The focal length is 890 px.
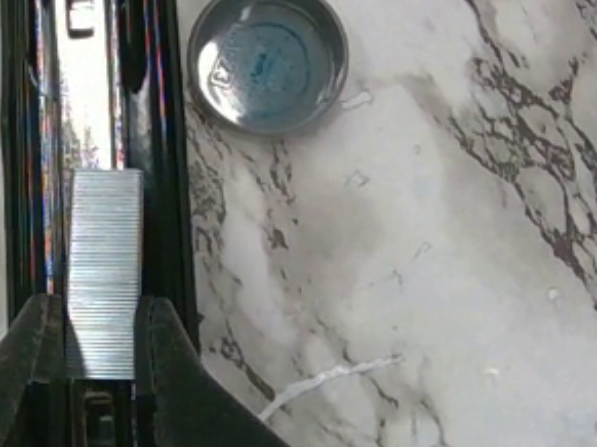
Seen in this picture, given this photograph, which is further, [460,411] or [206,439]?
[460,411]

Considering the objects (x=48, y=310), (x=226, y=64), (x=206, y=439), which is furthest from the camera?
(x=226, y=64)

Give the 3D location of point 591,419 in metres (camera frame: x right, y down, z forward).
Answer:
(0.061, 0.042, 0.205)

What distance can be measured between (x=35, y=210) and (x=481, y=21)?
0.344ft

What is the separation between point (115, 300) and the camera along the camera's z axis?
0.147 meters

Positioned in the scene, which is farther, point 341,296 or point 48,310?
point 341,296

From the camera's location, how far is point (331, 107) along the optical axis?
0.650 ft

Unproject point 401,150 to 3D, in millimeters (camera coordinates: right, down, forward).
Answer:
(21, -16, 200)

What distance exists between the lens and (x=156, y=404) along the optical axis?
9.4 centimetres

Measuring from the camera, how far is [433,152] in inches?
7.91

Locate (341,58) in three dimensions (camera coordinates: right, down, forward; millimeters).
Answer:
(8, -33, 182)

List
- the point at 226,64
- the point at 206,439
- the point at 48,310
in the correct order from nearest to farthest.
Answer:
the point at 206,439
the point at 48,310
the point at 226,64

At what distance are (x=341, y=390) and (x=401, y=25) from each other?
0.080m

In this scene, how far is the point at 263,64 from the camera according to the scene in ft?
0.604

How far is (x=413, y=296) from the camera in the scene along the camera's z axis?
20.0cm

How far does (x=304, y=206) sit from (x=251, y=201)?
1.2 cm

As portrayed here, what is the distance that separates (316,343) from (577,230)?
61mm

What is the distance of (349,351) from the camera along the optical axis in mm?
199

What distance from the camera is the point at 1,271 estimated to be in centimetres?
19.0

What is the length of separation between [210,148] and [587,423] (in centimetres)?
10.0

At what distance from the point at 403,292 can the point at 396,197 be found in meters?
0.020

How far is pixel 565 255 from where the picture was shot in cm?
20.4
